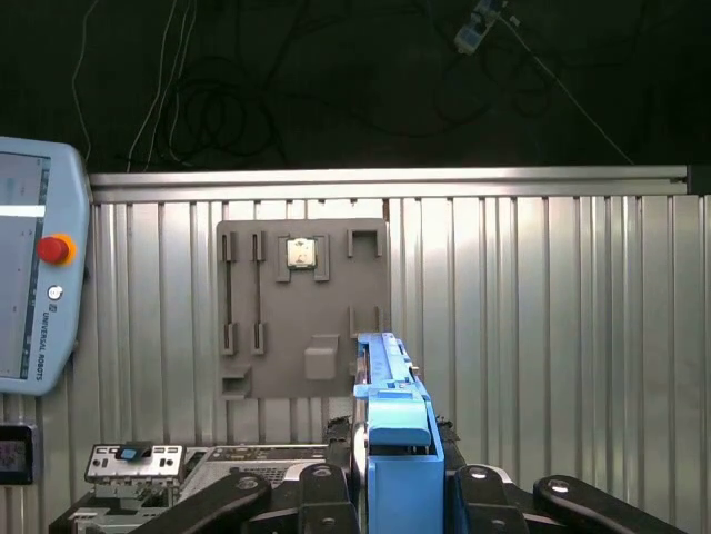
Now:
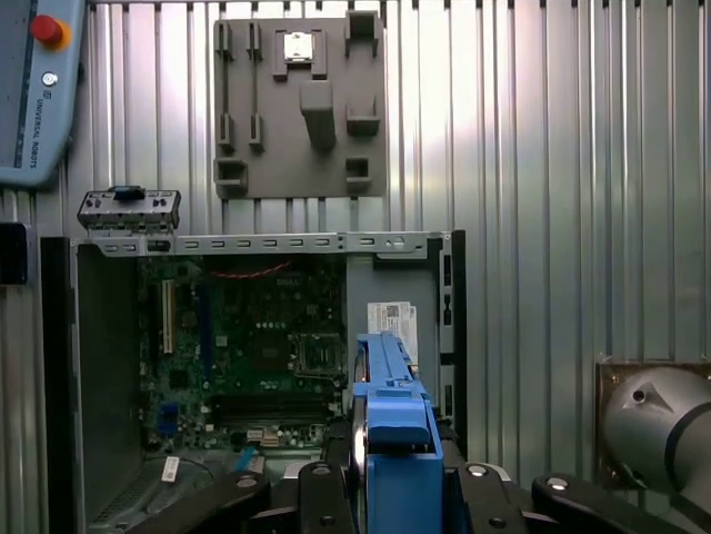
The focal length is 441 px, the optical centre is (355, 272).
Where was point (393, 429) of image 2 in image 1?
moved
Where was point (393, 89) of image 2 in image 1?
[396, 288]
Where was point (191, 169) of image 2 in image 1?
[195, 367]
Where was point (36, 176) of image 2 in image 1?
[42, 387]
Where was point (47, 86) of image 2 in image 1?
[52, 300]
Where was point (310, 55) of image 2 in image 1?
[313, 261]
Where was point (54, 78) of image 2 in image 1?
[60, 291]
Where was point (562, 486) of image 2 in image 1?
on the gripper
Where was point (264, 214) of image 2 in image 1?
[268, 412]
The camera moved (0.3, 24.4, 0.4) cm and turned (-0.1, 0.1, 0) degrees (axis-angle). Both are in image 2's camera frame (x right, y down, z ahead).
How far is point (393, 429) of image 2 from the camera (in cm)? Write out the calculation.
Same point in image 1: it moved, so can't triangulate
Depth ≈ 12.1 cm
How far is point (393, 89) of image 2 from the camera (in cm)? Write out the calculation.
Same point in image 1: (396, 288)
Lens distortion: small
With the camera's turn undone = (396, 288) rotated by (0.1, -0.1, 0) degrees = (395, 287)
Parallax in y = 287 - 89 = 198 px
Pixels from centre = 287 - 272 = 15 px
Depth = (focal length · move down - pixels from centre · move ahead) / parallax = (441 · 24.4 - 15 · 0.4) / 198 = (10760.4 - 6) / 198 = 10754.4 / 198 = 54.3 cm
